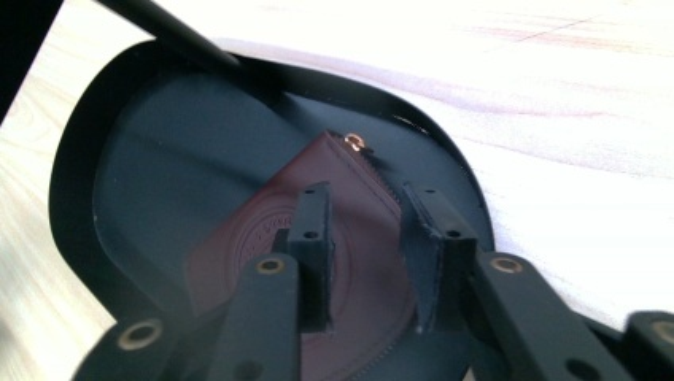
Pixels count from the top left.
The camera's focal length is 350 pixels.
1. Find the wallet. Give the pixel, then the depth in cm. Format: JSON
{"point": [245, 238], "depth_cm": 14.7}
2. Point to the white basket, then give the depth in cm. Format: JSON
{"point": null, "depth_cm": null}
